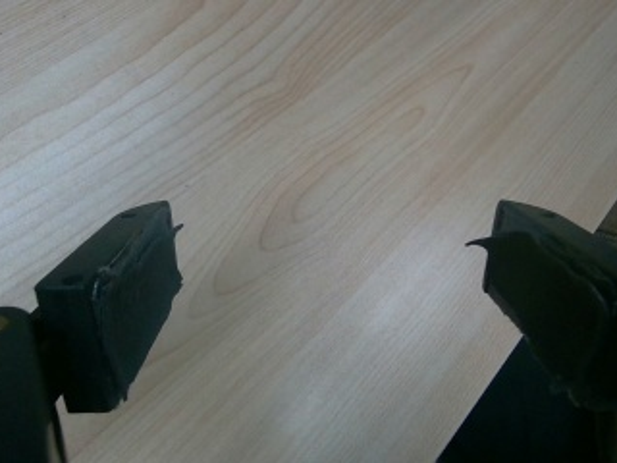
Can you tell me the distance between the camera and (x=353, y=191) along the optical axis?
0.724ft

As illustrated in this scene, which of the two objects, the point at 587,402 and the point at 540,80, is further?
the point at 540,80

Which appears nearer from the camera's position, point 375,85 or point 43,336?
point 43,336

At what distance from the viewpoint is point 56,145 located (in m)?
0.188

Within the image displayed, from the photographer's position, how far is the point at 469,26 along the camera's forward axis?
26.7cm

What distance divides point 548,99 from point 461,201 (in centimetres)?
10.3

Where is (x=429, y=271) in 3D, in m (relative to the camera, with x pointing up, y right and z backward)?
(-0.021, 0.064, -0.222)

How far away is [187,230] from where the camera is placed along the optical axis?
0.195 metres

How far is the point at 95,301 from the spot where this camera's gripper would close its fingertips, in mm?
57

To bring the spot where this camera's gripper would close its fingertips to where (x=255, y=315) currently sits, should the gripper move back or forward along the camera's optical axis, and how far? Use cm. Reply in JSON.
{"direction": "forward", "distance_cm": 8.6}

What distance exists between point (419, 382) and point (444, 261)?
64 millimetres

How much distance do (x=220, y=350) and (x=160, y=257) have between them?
0.341 ft

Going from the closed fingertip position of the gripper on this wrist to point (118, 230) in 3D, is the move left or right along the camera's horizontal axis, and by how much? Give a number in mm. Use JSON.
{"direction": "left", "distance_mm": 43}

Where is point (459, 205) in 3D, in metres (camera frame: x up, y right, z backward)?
(0.015, 0.085, -0.236)

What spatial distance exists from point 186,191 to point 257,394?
0.099 meters

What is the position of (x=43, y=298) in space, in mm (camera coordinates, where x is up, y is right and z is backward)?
(-11, -43, -68)

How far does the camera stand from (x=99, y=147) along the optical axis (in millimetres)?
193

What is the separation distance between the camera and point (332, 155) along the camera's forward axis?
222mm

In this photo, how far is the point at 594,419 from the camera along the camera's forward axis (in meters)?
0.310

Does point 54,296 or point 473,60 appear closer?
point 54,296

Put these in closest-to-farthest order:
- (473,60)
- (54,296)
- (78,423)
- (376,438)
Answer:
(54,296), (78,423), (376,438), (473,60)

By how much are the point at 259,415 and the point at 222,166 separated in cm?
11.7

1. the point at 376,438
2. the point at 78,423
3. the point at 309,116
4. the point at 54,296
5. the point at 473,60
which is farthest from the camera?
the point at 473,60

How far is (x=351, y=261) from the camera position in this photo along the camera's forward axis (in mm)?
212

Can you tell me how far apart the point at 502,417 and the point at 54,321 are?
35.5 cm

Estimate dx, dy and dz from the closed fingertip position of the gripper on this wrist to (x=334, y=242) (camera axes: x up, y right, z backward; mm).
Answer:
(-10, 10, -104)

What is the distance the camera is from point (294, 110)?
222 mm
